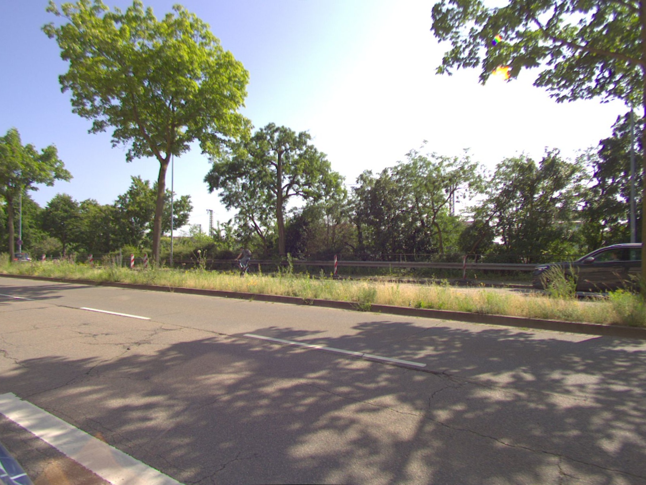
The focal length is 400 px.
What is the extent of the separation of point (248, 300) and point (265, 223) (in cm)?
2064

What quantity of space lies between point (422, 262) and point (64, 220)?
44.3m

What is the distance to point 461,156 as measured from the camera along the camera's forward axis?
840 inches

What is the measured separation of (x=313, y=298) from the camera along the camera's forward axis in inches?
386

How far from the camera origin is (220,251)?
33.9m

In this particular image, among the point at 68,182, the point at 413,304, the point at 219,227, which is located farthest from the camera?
the point at 219,227

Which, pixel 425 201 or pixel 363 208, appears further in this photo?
pixel 425 201

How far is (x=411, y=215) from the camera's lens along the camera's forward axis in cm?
2817

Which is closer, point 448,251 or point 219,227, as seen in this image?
point 448,251

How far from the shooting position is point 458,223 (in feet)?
73.4

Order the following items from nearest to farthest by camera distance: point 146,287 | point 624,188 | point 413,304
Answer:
point 413,304 < point 146,287 < point 624,188

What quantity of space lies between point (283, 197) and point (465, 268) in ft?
44.1

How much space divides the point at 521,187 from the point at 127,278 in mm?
19480

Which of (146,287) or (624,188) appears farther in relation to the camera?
(624,188)

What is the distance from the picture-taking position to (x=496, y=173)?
24382 mm

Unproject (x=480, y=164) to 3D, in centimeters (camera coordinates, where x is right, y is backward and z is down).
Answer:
(848, -2217, -410)

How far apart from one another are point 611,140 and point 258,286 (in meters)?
17.7

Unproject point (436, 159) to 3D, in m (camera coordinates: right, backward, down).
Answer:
(6.58, -23.74, -4.73)

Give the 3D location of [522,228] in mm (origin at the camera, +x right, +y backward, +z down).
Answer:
(9959, -20617, -655)

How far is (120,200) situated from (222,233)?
14.8m

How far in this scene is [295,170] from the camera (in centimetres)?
2690

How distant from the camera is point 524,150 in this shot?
21822 millimetres

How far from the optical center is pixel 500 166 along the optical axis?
25.1 meters
